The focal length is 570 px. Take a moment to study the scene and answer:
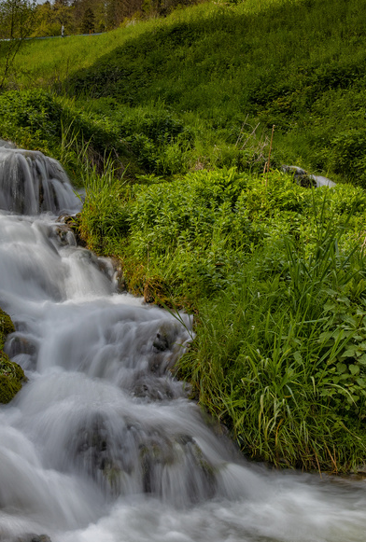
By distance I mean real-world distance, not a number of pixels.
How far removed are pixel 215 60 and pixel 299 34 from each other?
2.77 metres

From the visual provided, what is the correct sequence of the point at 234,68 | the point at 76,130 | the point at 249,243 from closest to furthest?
the point at 249,243
the point at 76,130
the point at 234,68

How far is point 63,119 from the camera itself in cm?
1222

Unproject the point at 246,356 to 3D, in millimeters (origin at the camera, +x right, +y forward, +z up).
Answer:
(569, 5381, -782)

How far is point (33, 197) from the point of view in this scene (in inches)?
390

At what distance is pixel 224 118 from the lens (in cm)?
1518

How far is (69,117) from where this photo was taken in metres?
12.3

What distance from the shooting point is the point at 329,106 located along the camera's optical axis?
15.2 m

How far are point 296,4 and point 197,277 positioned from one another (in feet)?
54.6

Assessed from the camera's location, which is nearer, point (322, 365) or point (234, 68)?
point (322, 365)

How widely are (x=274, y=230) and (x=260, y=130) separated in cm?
795

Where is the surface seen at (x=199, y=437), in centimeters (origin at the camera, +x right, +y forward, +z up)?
(13, 520, -147)

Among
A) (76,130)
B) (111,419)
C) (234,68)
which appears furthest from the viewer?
(234,68)

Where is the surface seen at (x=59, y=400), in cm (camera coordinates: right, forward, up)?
(-118, 541, -122)

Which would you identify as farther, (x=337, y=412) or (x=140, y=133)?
(x=140, y=133)

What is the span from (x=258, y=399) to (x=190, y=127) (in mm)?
9716

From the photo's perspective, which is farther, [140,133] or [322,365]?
[140,133]

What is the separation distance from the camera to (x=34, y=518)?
4.10 metres

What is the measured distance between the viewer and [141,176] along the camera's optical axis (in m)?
10.7

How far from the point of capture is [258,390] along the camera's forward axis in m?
5.30

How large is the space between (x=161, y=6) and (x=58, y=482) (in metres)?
53.1

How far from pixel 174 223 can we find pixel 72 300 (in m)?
1.76

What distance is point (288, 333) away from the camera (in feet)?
17.9
